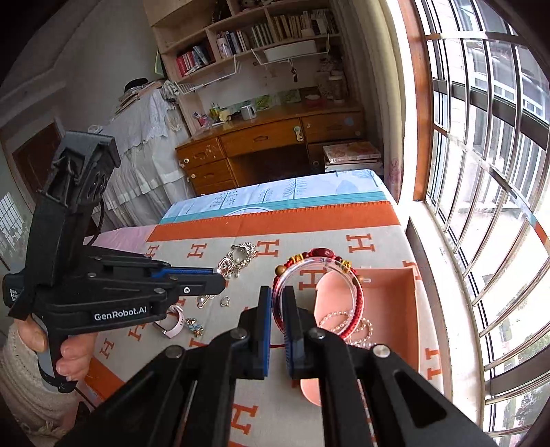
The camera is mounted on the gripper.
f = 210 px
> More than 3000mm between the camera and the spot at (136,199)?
nope
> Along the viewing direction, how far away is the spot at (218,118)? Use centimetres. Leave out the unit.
138.8
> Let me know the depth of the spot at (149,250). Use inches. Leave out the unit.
20.4
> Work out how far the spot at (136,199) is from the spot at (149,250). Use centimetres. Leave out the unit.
122.8
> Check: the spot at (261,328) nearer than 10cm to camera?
yep
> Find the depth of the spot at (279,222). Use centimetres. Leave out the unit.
45.0
